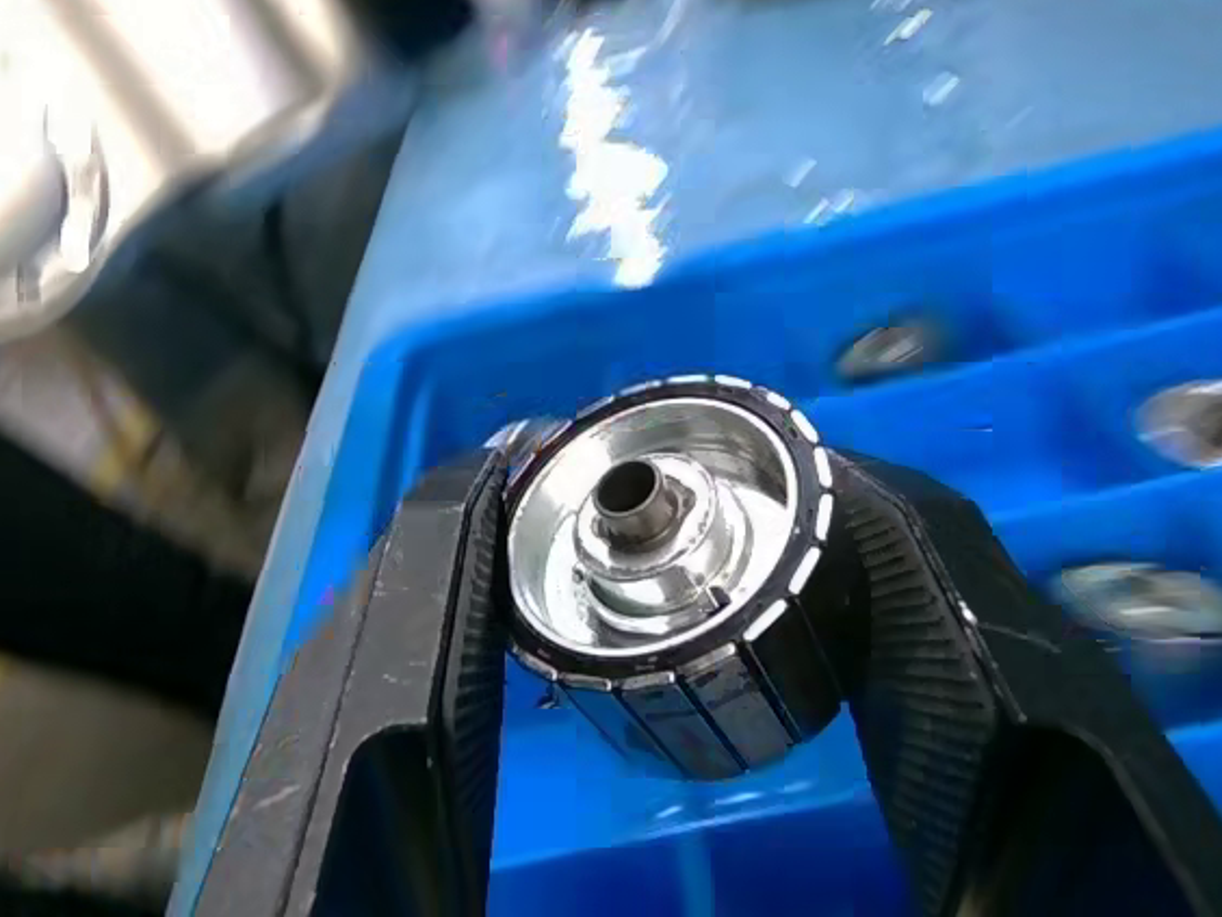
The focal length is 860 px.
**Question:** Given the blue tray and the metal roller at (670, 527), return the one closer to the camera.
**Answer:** It's the metal roller.

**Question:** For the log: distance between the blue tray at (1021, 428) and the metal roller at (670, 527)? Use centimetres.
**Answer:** approx 14.8 centimetres

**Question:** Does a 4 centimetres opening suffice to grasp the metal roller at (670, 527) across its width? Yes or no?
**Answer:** yes

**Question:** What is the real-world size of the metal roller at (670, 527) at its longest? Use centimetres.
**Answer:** 4.1 centimetres.

